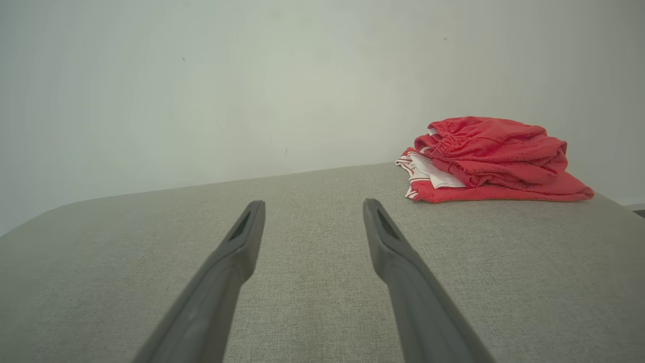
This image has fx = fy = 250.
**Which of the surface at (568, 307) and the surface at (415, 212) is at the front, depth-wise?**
surface at (568, 307)

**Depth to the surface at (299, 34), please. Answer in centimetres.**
52.7

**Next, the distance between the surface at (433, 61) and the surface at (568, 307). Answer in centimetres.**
53.0

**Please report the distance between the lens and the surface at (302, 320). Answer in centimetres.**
20.3

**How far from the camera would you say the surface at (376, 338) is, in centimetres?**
18.5

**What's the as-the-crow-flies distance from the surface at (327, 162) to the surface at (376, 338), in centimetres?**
51.3

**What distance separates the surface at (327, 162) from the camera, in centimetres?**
65.5

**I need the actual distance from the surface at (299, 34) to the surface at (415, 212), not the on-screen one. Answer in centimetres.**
46.3

